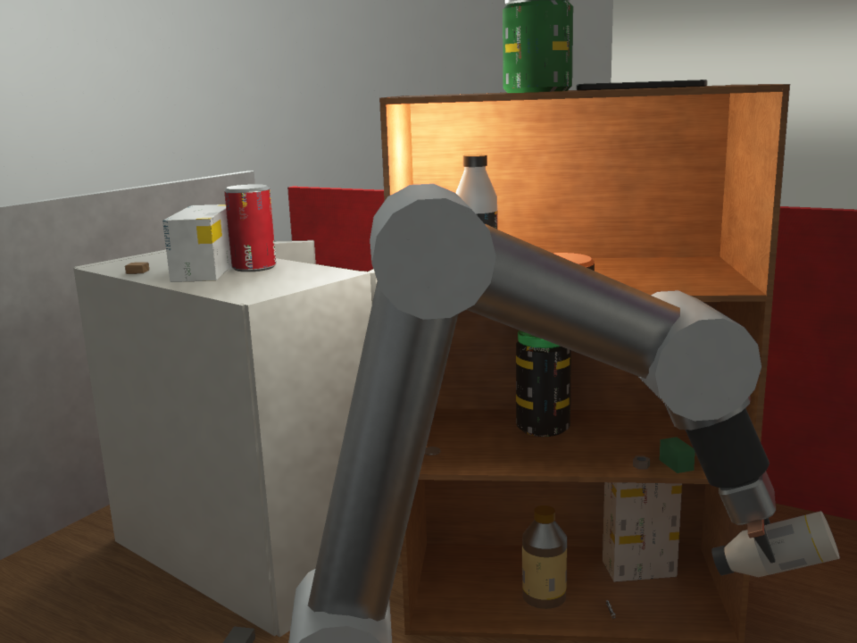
(1) The phone at (642,85) and pixel (547,137): which one is nearer to the camera?
Solution: The phone at (642,85), by the look of it.
(2) Is the jar at (542,386) more than 81 centimeters from where the picture was taken? True or false?
Solution: true
(3) Identify the one closer to the camera: the block at (677,455) or pixel (433,578).
Solution: The block at (677,455).
(4) How far off is the phone at (642,85) from the block at (677,455)? Roughly is fine.
Solution: 46 centimeters or so.
(5) Any idea how far the can at (250,228) is from the jar at (542,386)? Roughly is fine.
Solution: Best guess: 48 centimeters.
(6) what is distance of the can at (250,228) to the camera
Roughly is fine.
Solution: Close to 120 centimeters.
(7) Guess how far pixel (440,240) is from the lens. Roughly is fine.
Solution: Depth: 71 centimeters.
(8) depth of pixel (123,126)
Roughly is fine.
Solution: I'd estimate 351 centimeters.
